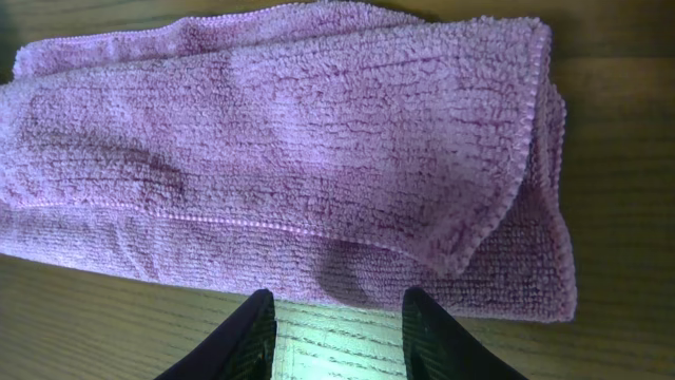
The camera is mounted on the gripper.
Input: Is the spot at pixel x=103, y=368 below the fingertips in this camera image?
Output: Yes.
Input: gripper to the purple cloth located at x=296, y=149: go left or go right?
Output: For the purple cloth located at x=296, y=149, it's left.
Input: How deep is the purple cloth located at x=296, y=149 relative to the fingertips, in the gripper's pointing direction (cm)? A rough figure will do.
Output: Estimated 4 centimetres.
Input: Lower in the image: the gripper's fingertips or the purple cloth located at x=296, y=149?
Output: In the image, the gripper's fingertips appear lower than the purple cloth located at x=296, y=149.
